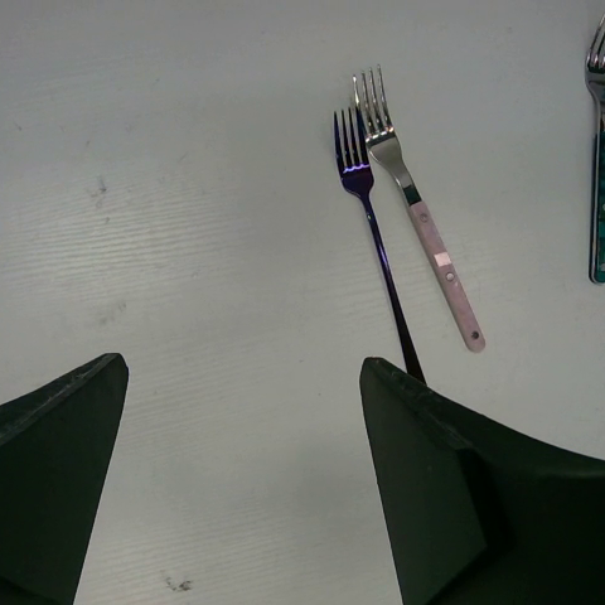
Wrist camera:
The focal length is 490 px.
which way to nudge the arm for the black fork at 348,132, left or right right
After going 49 cm forward, am I still short of the black fork at 348,132? Yes or no? no
